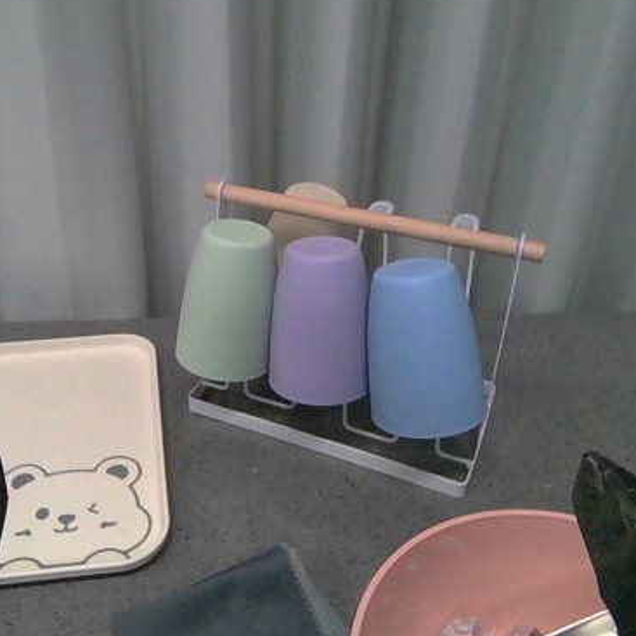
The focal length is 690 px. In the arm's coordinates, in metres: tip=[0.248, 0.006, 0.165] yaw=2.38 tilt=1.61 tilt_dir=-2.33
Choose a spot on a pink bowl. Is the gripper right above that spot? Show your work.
Pink bowl: pixel (505, 567)
Where the gripper would land: below the picture
Gap right in the picture: about 0.136 m
Gap up in the picture: about 0.182 m
Picture right, in the arm's axes = (cos(yaw), sin(yaw)) = (cos(2.38), sin(2.38)) = (-0.724, 0.690)
Picture up, in the arm's axes = (-sin(yaw), cos(yaw)) = (-0.690, -0.724)
Move = gap right * picture right + gap up * picture up = 0.136 * (-0.724, 0.690) + 0.182 * (-0.690, -0.724) = (-0.224, -0.038) m
Target = tip + move = (0.248, 0.006) + (-0.224, -0.038) = (0.024, -0.032) m
Distance to move = sqrt((-0.224)^2 + (-0.038)^2) = 0.227 m
Lined up (within 0.02 m)? 0.227 >= 0.02, so no
